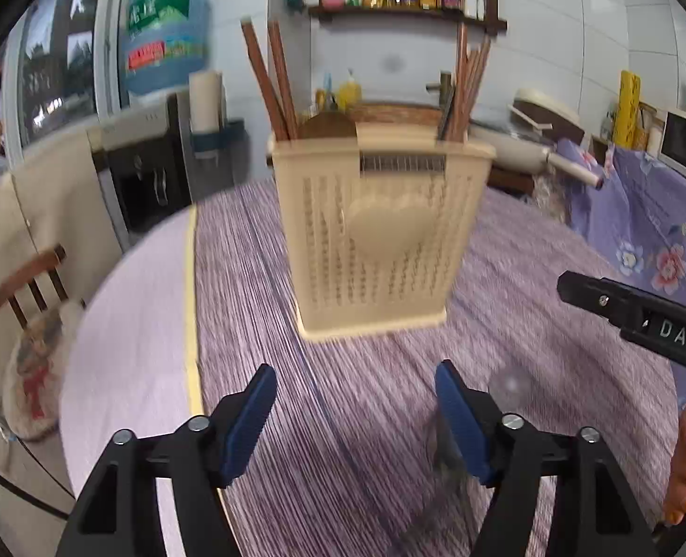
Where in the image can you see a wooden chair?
(30, 281)

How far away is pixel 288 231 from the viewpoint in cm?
17.2

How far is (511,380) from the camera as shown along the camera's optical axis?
19.2 centimetres

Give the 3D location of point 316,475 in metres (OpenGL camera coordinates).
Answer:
(-0.017, -0.119, -0.145)

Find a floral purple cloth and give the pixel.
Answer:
[659, 220]

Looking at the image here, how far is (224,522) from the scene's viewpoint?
4.0 centimetres

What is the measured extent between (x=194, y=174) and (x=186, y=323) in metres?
0.623

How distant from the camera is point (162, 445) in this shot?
0.200 ft

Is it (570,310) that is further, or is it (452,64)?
(452,64)

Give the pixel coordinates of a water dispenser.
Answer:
[166, 37]

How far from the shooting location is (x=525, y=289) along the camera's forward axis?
11.11 inches

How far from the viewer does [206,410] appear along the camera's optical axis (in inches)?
6.97

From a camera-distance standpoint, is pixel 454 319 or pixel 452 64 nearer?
pixel 454 319

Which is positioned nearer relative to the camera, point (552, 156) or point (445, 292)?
point (445, 292)

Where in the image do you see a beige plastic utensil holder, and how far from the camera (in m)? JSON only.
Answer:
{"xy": [378, 229], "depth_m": 0.176}

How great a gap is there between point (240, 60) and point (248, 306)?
32.86 inches

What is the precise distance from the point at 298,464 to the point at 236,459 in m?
0.106

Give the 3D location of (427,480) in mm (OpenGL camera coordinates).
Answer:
(50, -123, -138)

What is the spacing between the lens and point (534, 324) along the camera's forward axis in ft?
0.781

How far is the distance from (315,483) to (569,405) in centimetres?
20.4

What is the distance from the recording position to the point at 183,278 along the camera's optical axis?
0.300m
